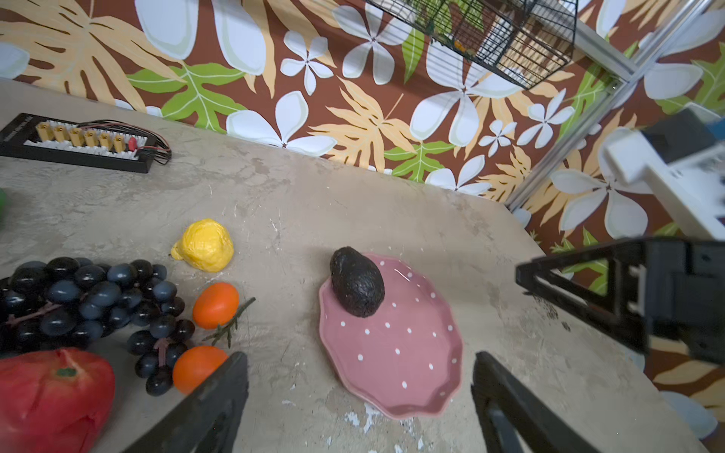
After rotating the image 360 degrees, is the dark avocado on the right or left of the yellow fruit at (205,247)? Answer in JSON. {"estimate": "right"}
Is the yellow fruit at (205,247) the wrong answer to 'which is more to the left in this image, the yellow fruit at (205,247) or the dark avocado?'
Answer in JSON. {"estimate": "no"}
